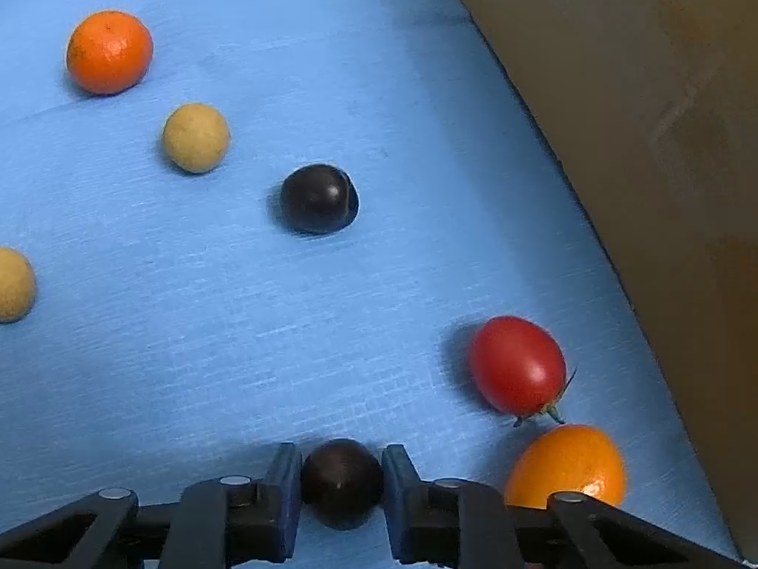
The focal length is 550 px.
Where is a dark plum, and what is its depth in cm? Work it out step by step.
Pixel: (320, 197)
Endpoints: (280, 212), (354, 188)
Apparent size = √((354 − 280)² + (212 − 188)²) = 78 px
Physical size ≈ 2.8 cm
Depth = focal length × physical size / apparent size = 550 × 2.8 / 78 = 19.7 cm
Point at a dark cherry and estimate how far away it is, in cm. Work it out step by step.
Pixel: (342, 482)
Endpoints: (342, 440), (342, 527)
Apparent size = 527 − 440 = 87 px
Physical size ≈ 2.3 cm
Depth = focal length × physical size / apparent size = 550 × 2.3 / 87 = 14.5 cm
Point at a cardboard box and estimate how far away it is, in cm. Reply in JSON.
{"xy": [695, 163], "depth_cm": 14.8}
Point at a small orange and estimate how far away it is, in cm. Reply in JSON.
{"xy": [108, 51], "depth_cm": 19.9}
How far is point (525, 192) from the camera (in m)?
0.22
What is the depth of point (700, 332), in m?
0.17
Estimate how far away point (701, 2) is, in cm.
12.0
